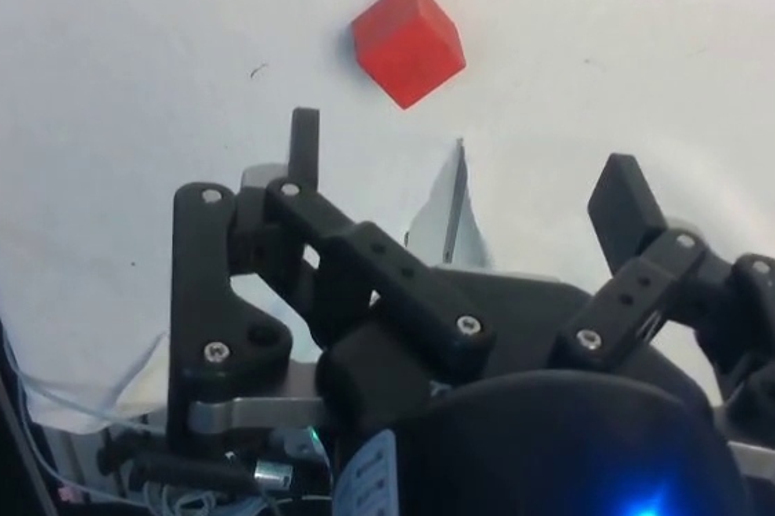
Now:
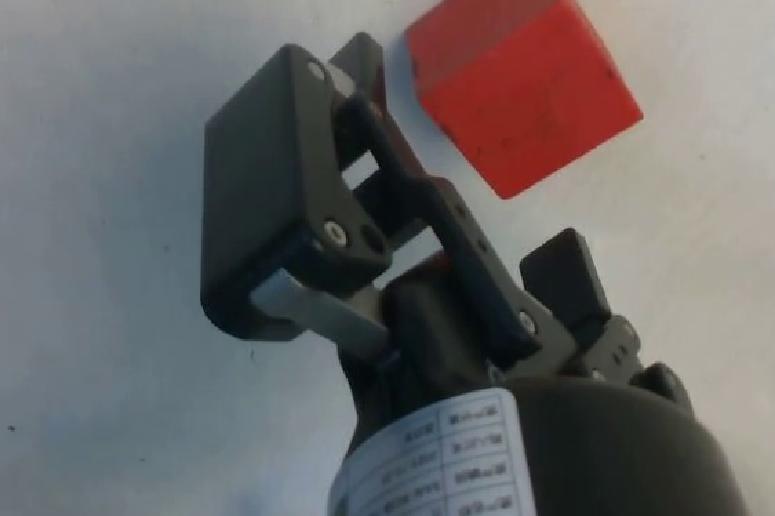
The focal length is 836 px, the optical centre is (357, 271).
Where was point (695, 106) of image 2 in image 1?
[508, 57]
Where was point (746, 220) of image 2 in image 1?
[547, 118]
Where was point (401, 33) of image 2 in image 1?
[349, 24]
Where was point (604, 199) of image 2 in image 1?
[467, 109]
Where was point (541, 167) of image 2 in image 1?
[419, 93]
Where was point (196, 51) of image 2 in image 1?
[242, 39]
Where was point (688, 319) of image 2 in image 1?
[525, 178]
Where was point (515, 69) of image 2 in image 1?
[400, 47]
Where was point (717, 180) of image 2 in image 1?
[527, 96]
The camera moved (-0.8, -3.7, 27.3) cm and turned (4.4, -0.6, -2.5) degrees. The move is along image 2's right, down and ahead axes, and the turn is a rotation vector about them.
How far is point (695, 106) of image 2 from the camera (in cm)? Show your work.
Same point in image 1: (508, 57)
Lens distortion: small
Without the rotation = (508, 57) rotated by (-4.4, 0.6, 2.5) degrees = (522, 131)
Disparity in x = 522 - 695 = -173 px
Pixels from centre = 522 - 357 = 165 px
Depth = (focal length * move right - pixels from centre * move ahead) / disparity = (836 * (-0.8) - 165 * 27.3) / (-173) = (-668.8 - 4504.5) / (-173) = -5173.3 / (-173) = 29.9 cm
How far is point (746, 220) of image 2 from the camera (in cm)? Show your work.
Same point in image 1: (547, 118)
Lens distortion: small
Without the rotation = (547, 118) rotated by (-4.4, 0.6, 2.5) degrees = (559, 192)
Disparity in x = 559 - 746 = -187 px
Pixels from centre = 559 - 357 = 202 px
Depth = (focal length * move right - pixels from centre * move ahead) / disparity = (836 * (-0.8) - 202 * 27.3) / (-187) = (-668.8 - 5514.6) / (-187) = -6183.4 / (-187) = 33.1 cm
